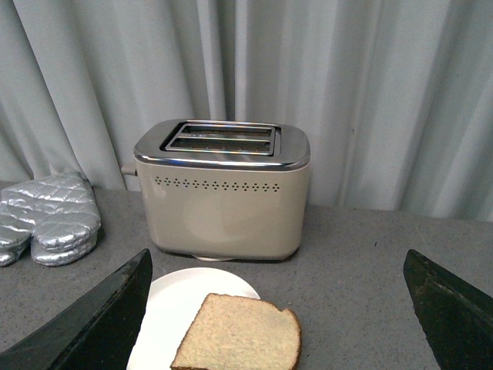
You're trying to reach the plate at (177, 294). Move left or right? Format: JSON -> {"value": "left"}
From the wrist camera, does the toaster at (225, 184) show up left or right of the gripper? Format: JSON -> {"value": "left"}
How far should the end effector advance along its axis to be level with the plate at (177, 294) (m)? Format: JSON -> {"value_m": 0.225}
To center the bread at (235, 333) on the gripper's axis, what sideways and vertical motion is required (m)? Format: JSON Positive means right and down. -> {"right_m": -0.022, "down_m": 0.256}
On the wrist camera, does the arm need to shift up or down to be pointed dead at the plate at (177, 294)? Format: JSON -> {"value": "down"}
